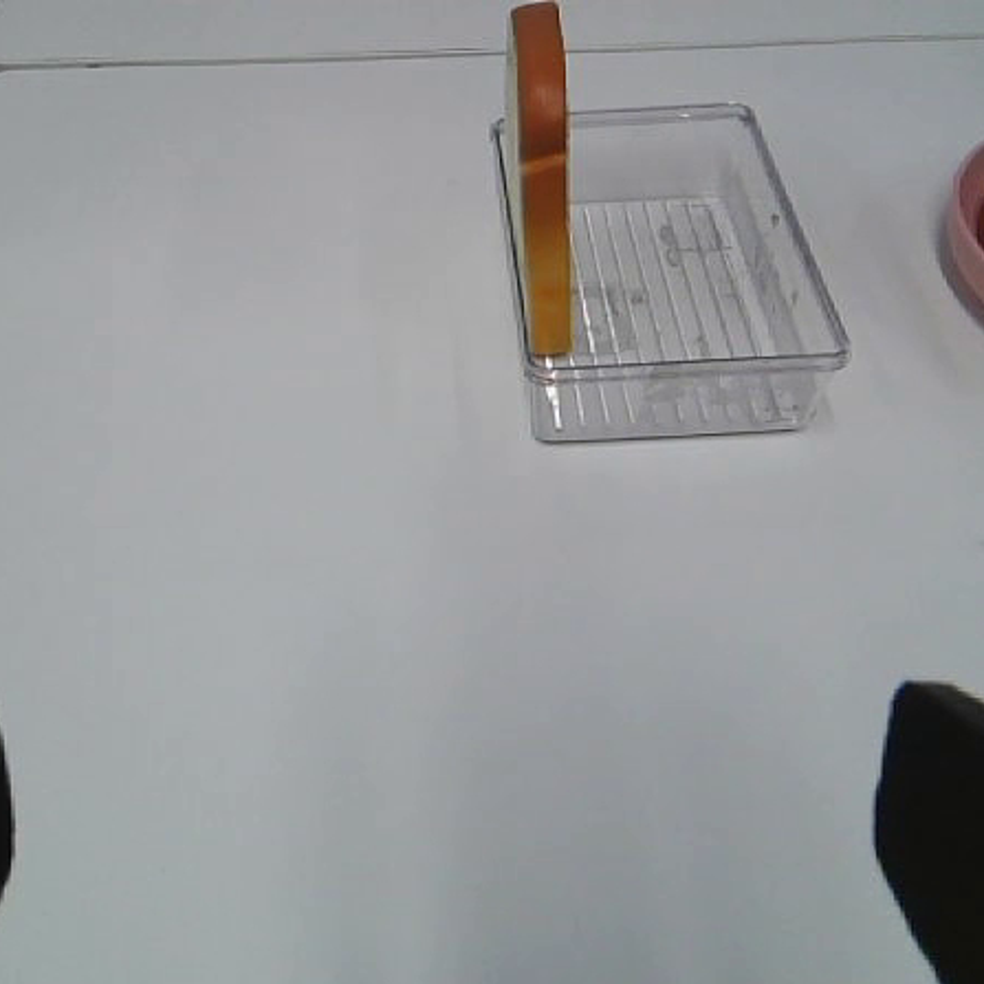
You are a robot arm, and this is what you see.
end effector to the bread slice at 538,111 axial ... 0.36 metres
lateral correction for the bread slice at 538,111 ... Right by 0.04 metres
